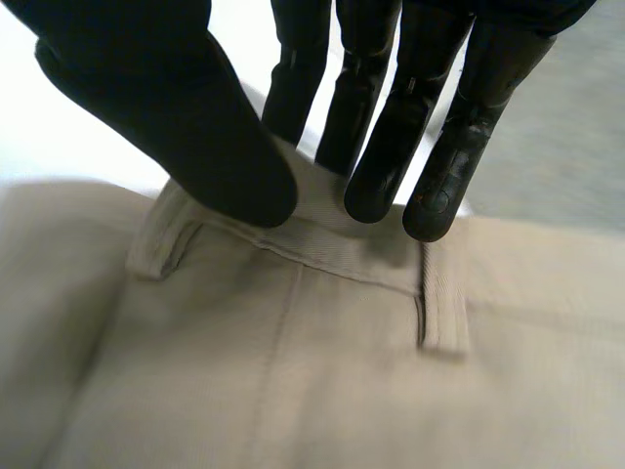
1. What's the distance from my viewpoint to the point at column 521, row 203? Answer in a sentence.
The distance from the camera to the point at column 521, row 203 is 66.7cm.
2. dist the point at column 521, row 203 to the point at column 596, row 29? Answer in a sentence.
A string stretched from the point at column 521, row 203 to the point at column 596, row 29 would measure 33.5cm.
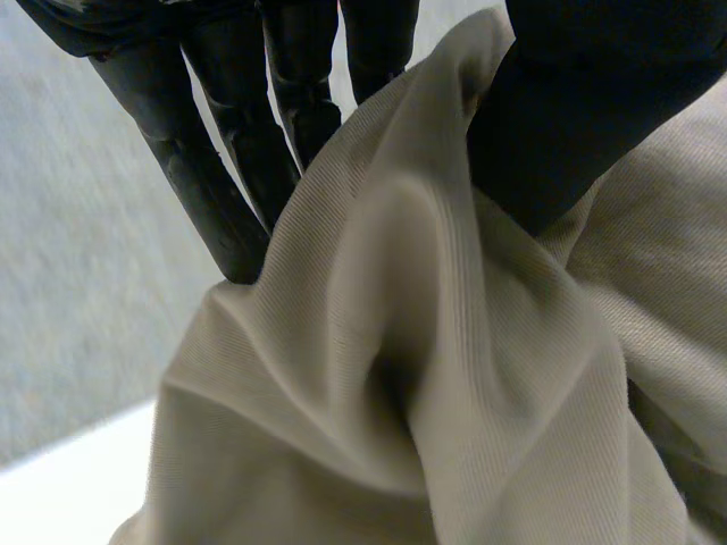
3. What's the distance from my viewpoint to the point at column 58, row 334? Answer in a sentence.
The distance from the camera to the point at column 58, row 334 is 53.9cm.
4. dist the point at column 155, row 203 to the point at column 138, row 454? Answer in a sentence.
A string stretched from the point at column 155, row 203 to the point at column 138, row 454 would measure 30.3cm.
